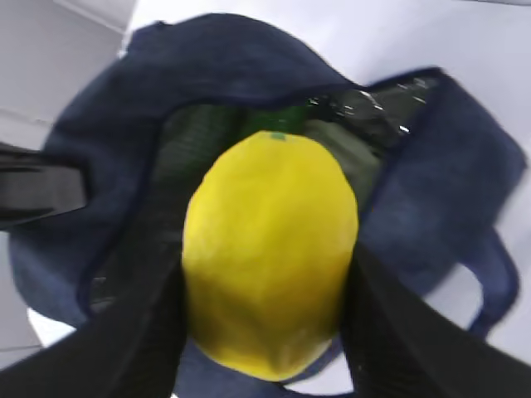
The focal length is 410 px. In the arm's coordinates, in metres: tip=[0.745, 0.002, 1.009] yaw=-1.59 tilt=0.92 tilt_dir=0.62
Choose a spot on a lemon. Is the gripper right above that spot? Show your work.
Lemon: at (270, 249)
Spot straight below the gripper: (451, 282)
Error right in the image ≈ 0.020 m (as if seen from straight overhead; perspective puts the point's pixel left of the landing spot)
Error up in the image ≈ 0.003 m
Image right, in the arm's axes = (cos(yaw), sin(yaw)) = (cos(-1.59), sin(-1.59)) = (-0.019, -1.000)
Image up, in the arm's axes = (-sin(yaw), cos(yaw)) = (1.000, -0.019)
Move = error right · image right + error up · image up = 0.020 · (-0.019, -1.000) + 0.003 · (1.000, -0.019) = (0.003, -0.020) m
New position = tip + move = (0.745, 0.002) + (0.003, -0.020) = (0.748, -0.018) m
Length of the move = √(0.003² + (-0.020)²) = 0.02022 m
Lined up (within 0.02 m)? 0.02022 ≥ 0.02, so no
